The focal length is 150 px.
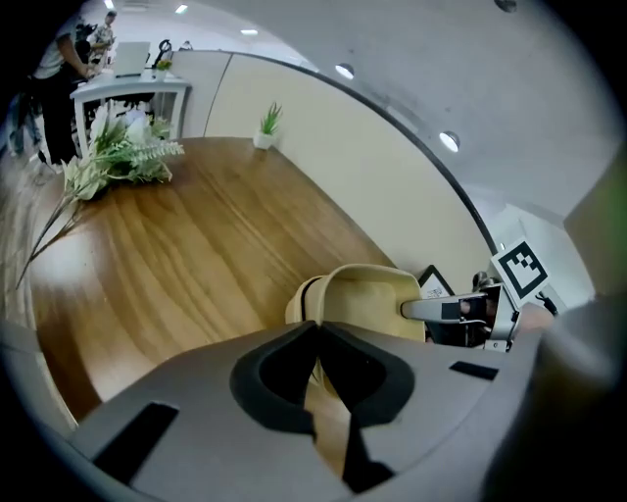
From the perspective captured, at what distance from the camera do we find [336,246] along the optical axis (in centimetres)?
30.2

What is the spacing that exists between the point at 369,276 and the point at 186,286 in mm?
202

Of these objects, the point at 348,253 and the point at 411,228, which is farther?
the point at 411,228

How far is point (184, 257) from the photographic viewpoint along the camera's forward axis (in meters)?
0.14

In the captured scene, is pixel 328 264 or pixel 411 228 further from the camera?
pixel 411 228

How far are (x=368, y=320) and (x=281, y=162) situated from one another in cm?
43.8

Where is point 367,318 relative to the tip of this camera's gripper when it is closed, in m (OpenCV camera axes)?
(0.053, 0.028, 0.049)

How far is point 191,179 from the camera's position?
0.628 ft

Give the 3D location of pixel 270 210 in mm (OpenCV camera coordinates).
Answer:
(-80, -69, 256)

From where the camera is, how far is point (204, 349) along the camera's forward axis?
5.6cm

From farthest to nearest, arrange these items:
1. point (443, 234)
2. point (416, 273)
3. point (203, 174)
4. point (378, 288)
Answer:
point (416, 273), point (443, 234), point (203, 174), point (378, 288)

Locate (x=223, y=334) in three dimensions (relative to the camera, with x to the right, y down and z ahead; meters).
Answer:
(-0.090, 0.085, 0.120)

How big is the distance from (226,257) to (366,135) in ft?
1.33

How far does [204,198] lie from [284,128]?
376 mm

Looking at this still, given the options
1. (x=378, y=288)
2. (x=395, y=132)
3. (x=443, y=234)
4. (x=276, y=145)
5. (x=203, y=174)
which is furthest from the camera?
(x=276, y=145)

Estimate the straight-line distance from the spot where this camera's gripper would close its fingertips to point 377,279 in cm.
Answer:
9.6

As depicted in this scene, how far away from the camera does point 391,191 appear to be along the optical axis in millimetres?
340

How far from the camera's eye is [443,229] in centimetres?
31.0

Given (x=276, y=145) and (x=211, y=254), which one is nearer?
(x=211, y=254)

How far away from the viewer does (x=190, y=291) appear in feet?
0.40

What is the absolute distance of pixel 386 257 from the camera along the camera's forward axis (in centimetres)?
40.5

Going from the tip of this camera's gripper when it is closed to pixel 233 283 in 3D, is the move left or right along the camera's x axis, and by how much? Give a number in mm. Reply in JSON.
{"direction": "left", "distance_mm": 102}

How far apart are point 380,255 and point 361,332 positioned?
0.34 m

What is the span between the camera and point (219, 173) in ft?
0.77

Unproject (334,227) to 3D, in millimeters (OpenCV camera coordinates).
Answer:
(44, -48, 338)

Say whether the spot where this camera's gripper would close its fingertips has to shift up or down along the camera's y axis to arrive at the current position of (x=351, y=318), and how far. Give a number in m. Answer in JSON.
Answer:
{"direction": "down", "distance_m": 0.023}

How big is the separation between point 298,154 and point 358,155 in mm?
186
